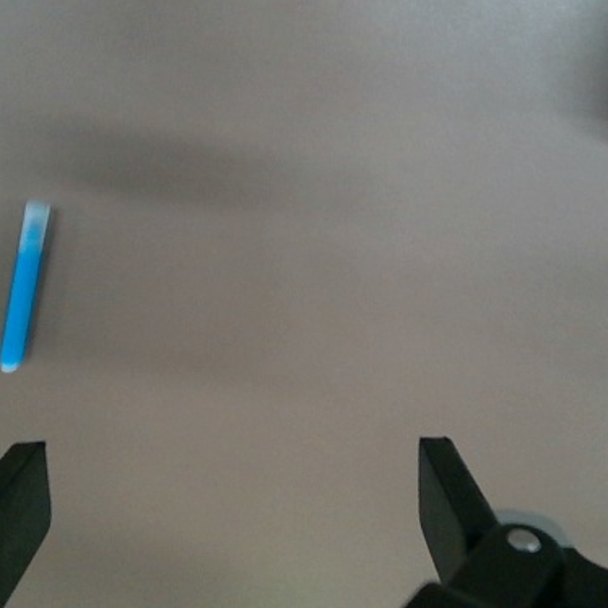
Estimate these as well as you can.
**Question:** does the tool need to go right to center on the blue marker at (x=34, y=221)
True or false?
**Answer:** False.

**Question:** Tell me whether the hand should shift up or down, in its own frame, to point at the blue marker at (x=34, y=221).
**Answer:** Up.

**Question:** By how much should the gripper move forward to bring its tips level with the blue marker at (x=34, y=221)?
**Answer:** 10.3 in.

